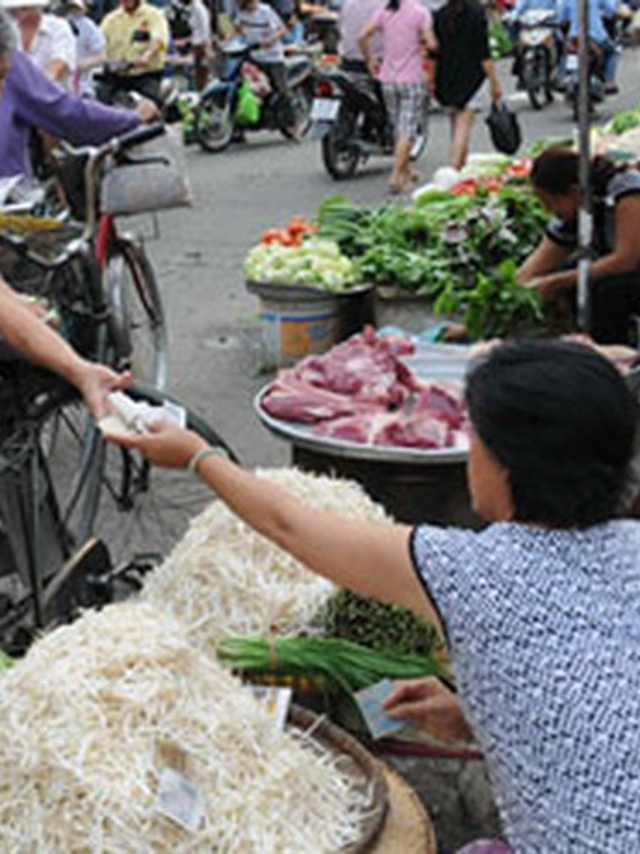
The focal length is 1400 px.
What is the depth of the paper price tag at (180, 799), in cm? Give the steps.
Opposite edges: (180, 771), (180, 827)
True size ≈ 10.0 cm
Size in pixels = 827 − 771 = 56 px
Depth = focal length × true size ÷ size in pixels = 1400 × 10.0 ÷ 56 = 250.0 cm
